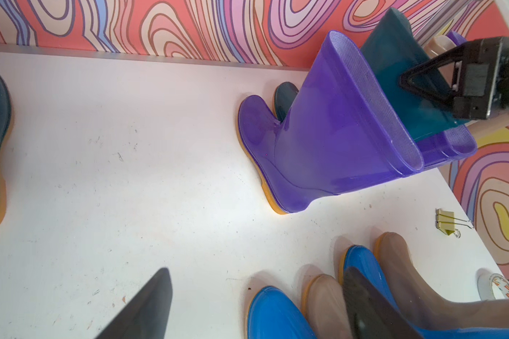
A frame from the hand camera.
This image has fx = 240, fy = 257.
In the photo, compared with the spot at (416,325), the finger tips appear higher.
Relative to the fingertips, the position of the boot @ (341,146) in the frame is higher.
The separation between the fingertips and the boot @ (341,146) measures 22 cm.
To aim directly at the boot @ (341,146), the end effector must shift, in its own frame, down.
